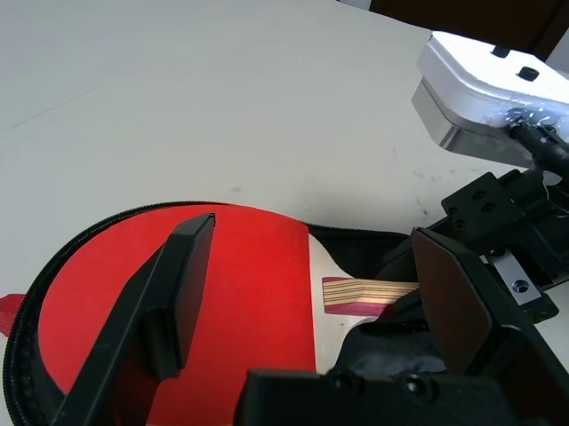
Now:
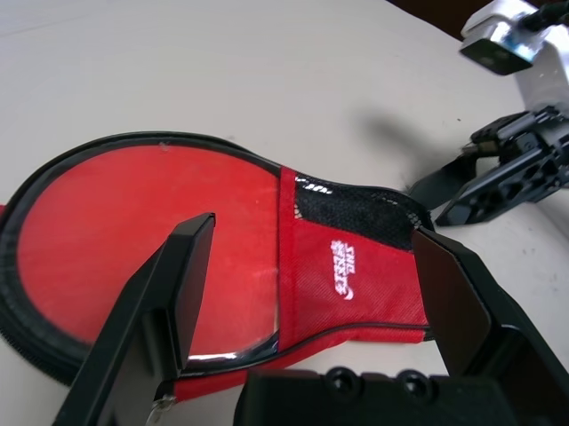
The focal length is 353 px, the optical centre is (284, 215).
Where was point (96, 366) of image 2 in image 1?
on the gripper
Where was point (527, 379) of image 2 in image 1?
on the gripper
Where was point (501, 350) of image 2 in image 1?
on the gripper
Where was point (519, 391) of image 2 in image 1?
on the gripper
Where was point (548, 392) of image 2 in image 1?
on the gripper
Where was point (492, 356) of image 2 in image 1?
on the gripper
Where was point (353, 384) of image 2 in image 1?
on the gripper
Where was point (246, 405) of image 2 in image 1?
on the gripper
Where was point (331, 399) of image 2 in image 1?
on the gripper
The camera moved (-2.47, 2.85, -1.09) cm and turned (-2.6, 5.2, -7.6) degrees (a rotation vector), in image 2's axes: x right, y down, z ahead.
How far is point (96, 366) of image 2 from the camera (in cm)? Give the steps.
Same point in image 1: it moves with the camera, so can't triangulate
Depth by eye ≈ 6.3 cm
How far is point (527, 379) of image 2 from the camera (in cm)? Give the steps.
Same point in image 1: it moves with the camera, so can't triangulate
Depth by eye ≈ 7.4 cm
